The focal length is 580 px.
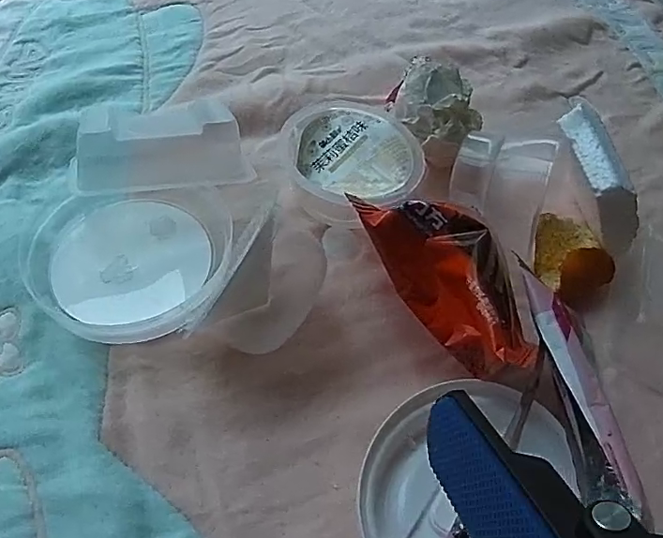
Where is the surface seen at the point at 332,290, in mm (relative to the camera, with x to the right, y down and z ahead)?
(1, 9, 260)

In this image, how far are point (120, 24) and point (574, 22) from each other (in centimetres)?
37.9

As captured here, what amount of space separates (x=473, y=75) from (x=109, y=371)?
0.300 metres

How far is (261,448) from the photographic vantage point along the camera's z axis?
213 millimetres

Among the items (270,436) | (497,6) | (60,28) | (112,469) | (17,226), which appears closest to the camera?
(112,469)

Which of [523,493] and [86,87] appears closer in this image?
[523,493]

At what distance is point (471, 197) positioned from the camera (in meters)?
0.272

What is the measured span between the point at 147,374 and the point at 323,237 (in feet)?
0.346

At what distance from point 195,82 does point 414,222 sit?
18.2 centimetres

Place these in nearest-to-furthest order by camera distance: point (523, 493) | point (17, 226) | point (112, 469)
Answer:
point (523, 493) < point (112, 469) < point (17, 226)

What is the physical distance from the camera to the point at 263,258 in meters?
0.215

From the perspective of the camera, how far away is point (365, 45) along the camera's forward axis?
0.378m

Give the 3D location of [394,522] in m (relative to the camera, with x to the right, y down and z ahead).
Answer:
(0.028, 0.095, 0.203)

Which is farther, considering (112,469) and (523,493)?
(112,469)

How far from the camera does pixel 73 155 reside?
10.97 inches

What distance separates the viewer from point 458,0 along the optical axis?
442 mm

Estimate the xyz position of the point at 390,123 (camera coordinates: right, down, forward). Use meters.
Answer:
(0.031, -0.071, 0.281)

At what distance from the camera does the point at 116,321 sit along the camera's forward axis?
231 millimetres

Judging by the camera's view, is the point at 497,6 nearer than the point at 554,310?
No

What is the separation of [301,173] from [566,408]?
0.488ft

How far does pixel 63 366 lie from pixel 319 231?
0.134 meters

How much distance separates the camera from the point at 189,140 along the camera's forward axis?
0.809ft

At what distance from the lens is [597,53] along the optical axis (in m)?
0.434
